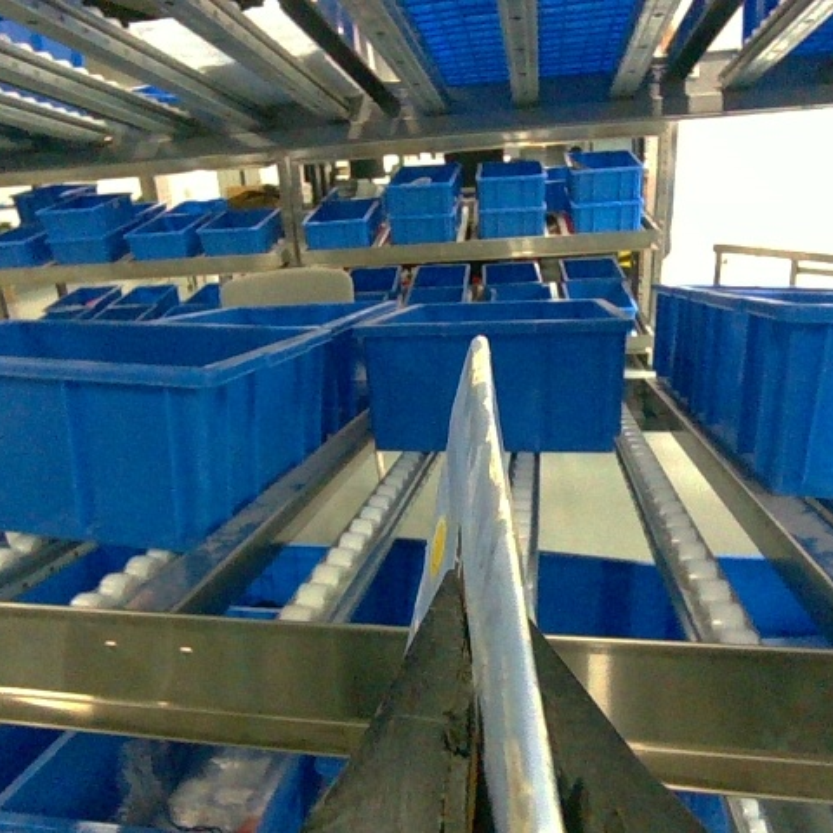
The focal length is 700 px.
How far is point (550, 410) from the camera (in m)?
0.85
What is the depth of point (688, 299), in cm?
97.4
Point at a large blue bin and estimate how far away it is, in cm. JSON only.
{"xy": [557, 351], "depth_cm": 82.8}
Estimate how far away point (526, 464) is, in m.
0.86
